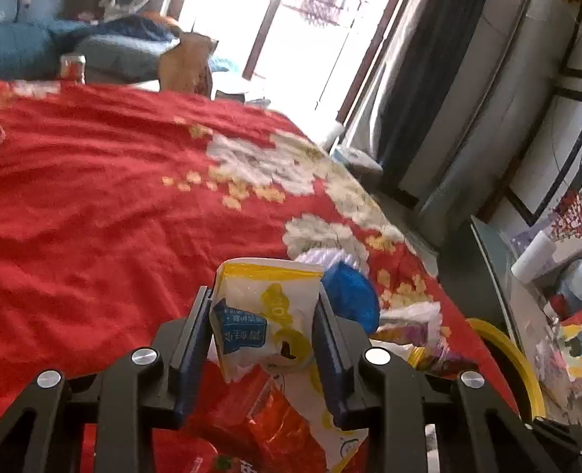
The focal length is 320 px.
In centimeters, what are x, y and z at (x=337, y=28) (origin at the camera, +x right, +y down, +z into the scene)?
(37.6, -150.6, 199.4)

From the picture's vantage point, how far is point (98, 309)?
0.192 metres

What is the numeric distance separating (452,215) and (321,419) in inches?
78.13

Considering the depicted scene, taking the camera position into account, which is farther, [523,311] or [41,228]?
[523,311]

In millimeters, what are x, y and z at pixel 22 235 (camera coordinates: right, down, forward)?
(-221, 2, 200)

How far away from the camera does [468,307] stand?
1032mm

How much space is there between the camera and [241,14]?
2.048m

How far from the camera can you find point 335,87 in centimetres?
221.9

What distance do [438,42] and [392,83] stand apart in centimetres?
41.3

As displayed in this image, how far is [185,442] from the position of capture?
0.153 m

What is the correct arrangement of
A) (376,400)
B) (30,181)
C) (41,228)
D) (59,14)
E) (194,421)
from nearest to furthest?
(376,400) → (194,421) → (41,228) → (30,181) → (59,14)

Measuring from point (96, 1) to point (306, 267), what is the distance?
2.868m

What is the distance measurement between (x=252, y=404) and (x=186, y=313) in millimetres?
89

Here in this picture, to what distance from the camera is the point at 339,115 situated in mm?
2254

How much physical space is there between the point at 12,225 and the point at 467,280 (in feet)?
4.341

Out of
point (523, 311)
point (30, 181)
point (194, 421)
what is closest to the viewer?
point (194, 421)

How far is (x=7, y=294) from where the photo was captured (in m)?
0.160

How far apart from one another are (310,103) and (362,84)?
44.2 cm

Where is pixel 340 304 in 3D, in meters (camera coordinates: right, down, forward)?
(0.032, 0.043, 0.200)

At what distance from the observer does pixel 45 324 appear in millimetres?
163

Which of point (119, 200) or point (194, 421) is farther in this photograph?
point (119, 200)

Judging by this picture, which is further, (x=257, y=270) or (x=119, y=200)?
(x=119, y=200)

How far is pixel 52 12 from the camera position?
4.915 ft
